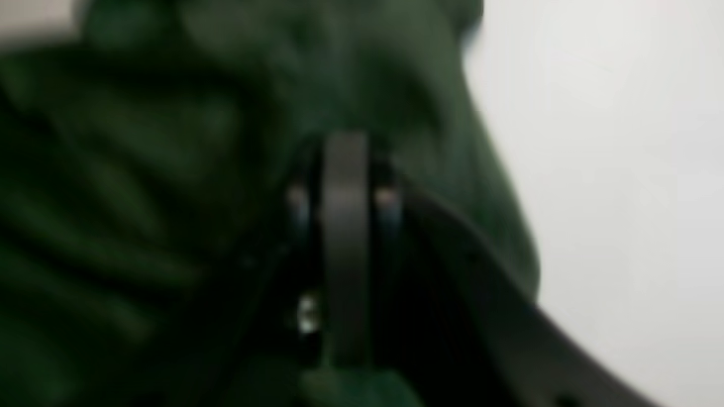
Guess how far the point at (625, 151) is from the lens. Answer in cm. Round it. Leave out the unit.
17
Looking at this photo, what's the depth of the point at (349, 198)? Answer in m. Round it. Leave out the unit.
0.09
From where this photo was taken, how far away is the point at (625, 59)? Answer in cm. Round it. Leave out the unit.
18
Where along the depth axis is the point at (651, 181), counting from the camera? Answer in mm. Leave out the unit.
170
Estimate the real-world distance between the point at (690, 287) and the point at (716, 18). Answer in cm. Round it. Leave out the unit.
9
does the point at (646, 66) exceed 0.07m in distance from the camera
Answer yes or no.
Yes
